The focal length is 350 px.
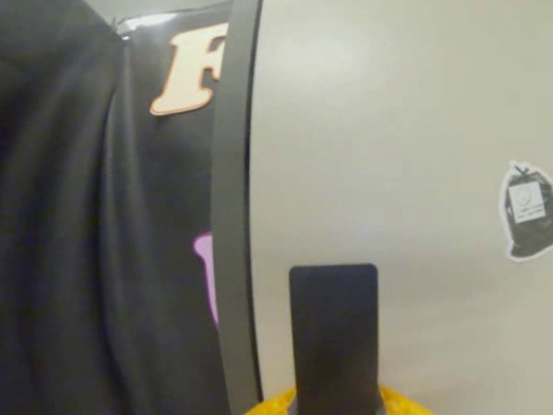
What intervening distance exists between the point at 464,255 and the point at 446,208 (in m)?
0.025

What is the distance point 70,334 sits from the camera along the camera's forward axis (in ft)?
2.096

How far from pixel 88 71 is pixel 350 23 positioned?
2.914ft

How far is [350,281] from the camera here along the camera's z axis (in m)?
0.111

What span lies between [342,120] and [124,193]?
758mm

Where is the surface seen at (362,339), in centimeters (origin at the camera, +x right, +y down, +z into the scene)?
(2.8, 5.2, 10.7)

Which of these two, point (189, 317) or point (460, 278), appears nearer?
point (460, 278)

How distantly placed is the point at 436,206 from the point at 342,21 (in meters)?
0.119

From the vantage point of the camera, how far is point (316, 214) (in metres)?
0.145

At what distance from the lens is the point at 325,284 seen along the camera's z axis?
11.1cm

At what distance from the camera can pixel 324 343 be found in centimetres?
10.9

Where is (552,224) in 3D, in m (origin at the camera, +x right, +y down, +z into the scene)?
(0.131, 0.005, 0.128)

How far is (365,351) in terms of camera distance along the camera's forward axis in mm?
107

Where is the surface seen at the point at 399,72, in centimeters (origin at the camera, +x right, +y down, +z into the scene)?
(5.5, -7.6, 14.7)

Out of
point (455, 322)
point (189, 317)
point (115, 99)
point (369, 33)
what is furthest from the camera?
point (115, 99)

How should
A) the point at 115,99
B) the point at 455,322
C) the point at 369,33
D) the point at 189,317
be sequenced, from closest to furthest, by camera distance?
1. the point at 455,322
2. the point at 369,33
3. the point at 189,317
4. the point at 115,99

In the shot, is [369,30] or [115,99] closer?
[369,30]

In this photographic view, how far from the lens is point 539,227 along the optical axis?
0.128 meters

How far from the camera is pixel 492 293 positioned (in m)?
0.129

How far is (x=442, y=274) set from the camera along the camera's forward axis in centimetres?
13.4

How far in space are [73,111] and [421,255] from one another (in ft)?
2.924

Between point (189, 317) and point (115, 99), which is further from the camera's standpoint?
point (115, 99)

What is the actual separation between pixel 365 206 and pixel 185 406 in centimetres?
79.3
